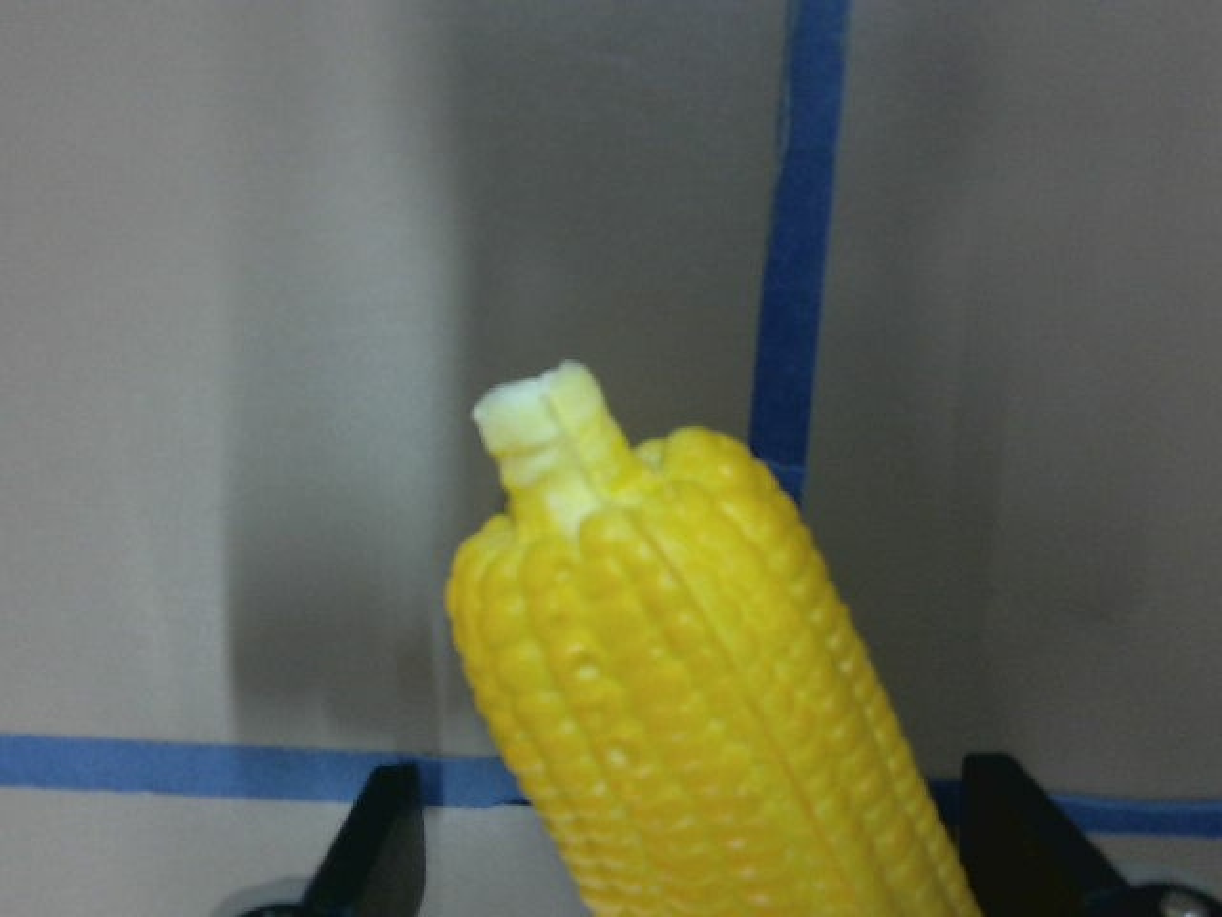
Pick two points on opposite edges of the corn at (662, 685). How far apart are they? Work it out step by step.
Actual size: about 5.0 cm
Opposite edges: (506, 760), (839, 602)
Size in the image = sqrt((839 - 506)^2 + (760 - 602)^2) = 369 px
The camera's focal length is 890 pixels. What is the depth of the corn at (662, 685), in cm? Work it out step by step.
Depth = focal length * actual size / size in the image = 890 * 5.0 / 369 = 12.1 cm
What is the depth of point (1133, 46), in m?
0.14
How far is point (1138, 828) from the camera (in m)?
0.17
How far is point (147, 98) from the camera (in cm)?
14.2
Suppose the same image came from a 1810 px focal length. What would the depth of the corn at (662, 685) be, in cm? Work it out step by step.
Depth = focal length * actual size / size in the image = 1810 * 5.0 / 369 = 24.5 cm
